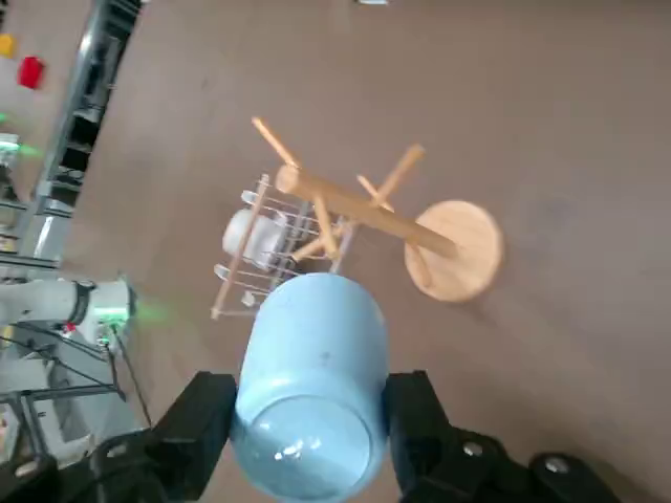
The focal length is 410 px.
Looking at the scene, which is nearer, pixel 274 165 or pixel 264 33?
pixel 274 165

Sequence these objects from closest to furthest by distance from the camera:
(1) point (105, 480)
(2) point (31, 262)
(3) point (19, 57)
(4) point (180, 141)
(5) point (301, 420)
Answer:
(1) point (105, 480), (5) point (301, 420), (4) point (180, 141), (2) point (31, 262), (3) point (19, 57)

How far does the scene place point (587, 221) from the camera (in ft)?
1.624

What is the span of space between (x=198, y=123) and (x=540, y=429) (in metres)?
1.073

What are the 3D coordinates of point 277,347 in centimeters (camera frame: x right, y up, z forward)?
(-2.0, -3.0, 13.1)

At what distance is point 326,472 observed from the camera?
0.406 ft

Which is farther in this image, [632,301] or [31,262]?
[31,262]

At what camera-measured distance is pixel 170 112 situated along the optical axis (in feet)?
4.088

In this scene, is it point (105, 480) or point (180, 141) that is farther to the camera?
point (180, 141)

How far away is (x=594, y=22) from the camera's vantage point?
0.522 m

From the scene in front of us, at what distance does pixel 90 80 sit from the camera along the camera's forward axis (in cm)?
320.6

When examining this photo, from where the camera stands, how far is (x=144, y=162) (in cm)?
131.2

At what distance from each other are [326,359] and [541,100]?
0.567 meters

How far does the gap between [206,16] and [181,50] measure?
137 mm

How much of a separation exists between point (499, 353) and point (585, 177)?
0.249 meters

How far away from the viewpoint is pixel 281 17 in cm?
95.8

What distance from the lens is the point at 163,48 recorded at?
53.40 inches

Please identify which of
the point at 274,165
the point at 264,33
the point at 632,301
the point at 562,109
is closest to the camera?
the point at 632,301

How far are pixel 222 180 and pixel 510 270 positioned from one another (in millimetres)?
727

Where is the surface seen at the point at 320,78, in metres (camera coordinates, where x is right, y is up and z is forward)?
(-0.038, 0.370, 0.840)

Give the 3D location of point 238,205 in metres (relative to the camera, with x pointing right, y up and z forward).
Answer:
(-0.235, 0.117, 0.951)

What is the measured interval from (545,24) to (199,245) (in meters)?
0.850

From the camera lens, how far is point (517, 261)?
0.540m
